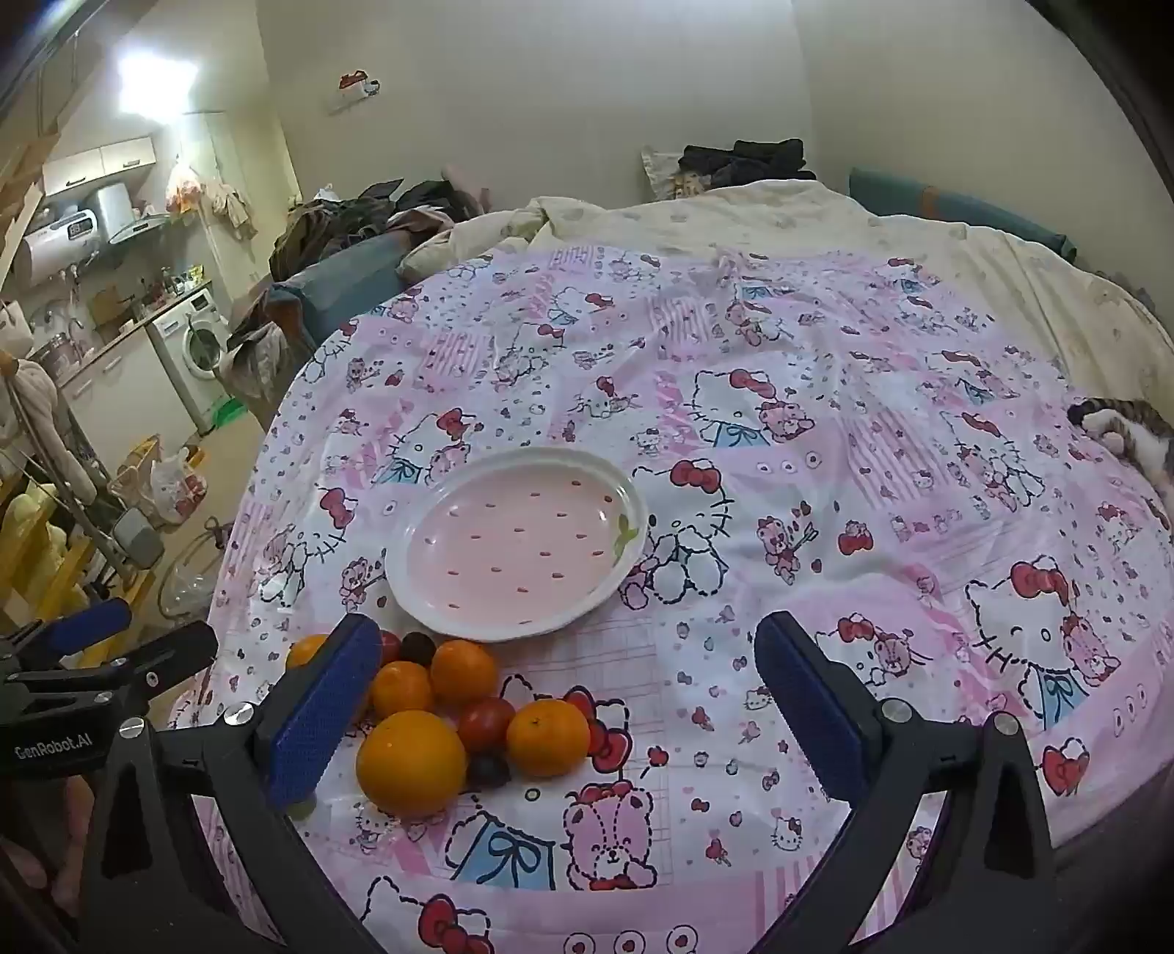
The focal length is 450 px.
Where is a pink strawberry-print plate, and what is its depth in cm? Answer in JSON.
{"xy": [434, 610], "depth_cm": 28.6}
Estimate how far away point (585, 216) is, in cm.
90.0
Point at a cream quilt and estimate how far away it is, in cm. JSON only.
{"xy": [734, 213], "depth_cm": 102.5}
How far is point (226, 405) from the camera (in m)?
2.17
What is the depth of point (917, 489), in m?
0.28
